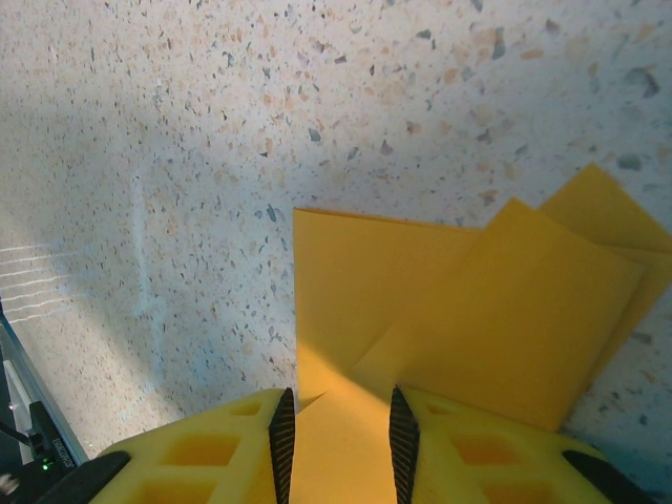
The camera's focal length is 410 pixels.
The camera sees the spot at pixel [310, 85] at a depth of 0.096 meters.
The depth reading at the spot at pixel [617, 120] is 0.058 meters.
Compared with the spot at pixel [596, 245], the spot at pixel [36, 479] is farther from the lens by 0.302 meters.
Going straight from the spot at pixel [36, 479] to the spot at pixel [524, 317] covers 0.461 meters.
